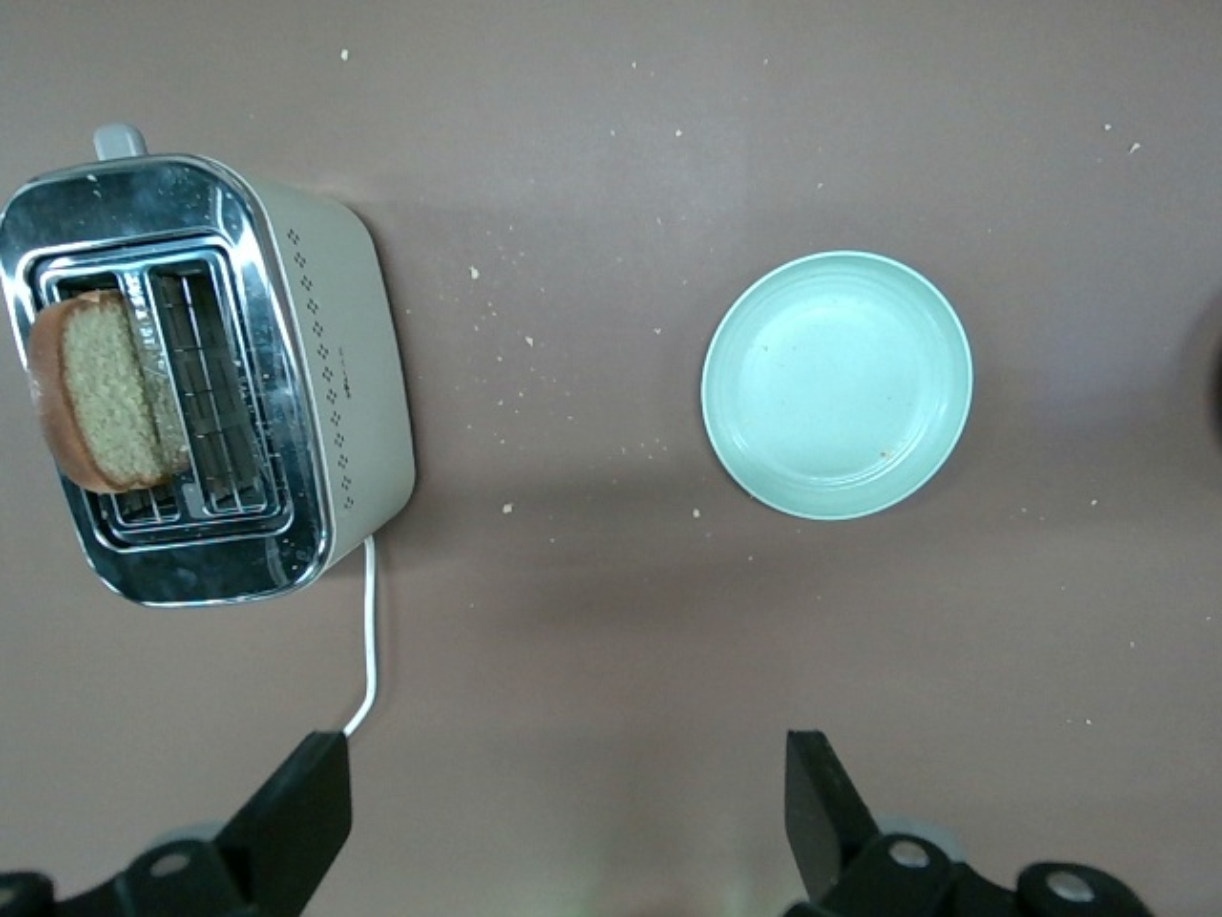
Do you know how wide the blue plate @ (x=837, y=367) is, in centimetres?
It measures about 19.6 cm.
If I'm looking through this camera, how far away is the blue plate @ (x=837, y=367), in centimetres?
55.6 cm from the camera.
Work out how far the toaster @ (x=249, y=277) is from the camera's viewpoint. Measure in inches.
It's roughly 15.3 in from the lens.
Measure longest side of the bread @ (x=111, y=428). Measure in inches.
around 3.9 in
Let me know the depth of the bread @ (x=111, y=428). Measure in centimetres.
That's 38.2 cm.
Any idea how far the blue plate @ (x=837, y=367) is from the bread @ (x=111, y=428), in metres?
roughly 0.466 m
